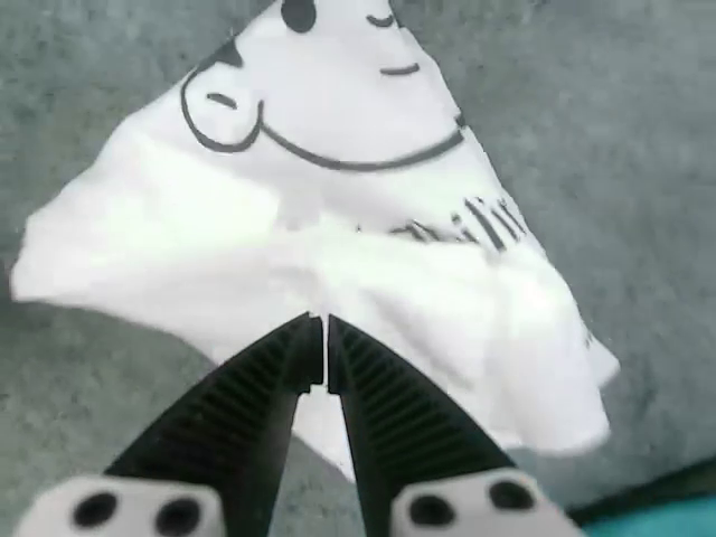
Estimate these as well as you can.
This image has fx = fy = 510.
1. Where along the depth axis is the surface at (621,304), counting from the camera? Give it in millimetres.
196 millimetres.
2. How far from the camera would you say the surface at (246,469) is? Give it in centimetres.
8.4 centimetres.
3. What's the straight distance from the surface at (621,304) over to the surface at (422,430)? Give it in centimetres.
13.8 centimetres.
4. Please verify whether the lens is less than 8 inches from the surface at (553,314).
Yes.
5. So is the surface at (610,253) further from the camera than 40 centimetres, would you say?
No.
